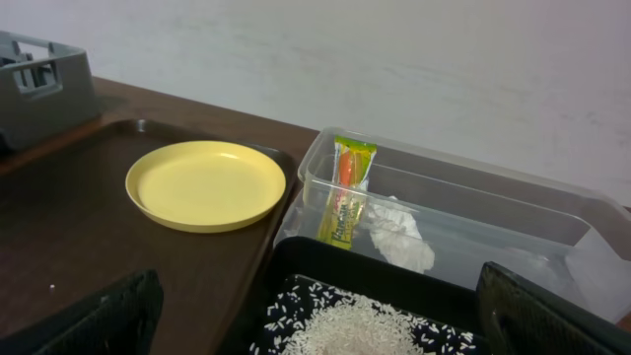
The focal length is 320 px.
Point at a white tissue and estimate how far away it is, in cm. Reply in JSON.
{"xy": [397, 240], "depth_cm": 32.8}
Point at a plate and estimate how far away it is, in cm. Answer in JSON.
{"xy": [204, 185], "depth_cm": 40.2}
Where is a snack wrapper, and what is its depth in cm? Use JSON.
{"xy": [356, 152], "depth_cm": 35.1}
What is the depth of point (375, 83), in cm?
55.3
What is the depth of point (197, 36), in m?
0.588
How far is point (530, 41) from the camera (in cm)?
47.5
